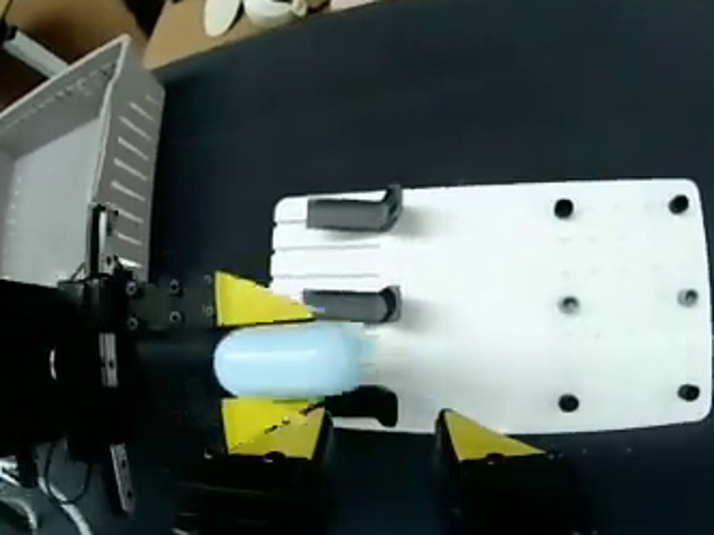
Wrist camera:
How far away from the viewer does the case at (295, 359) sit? 13.1 centimetres
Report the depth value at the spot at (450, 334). 27.7 centimetres
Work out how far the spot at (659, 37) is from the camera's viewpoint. 26.5 centimetres
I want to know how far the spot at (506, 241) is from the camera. 27.5 centimetres
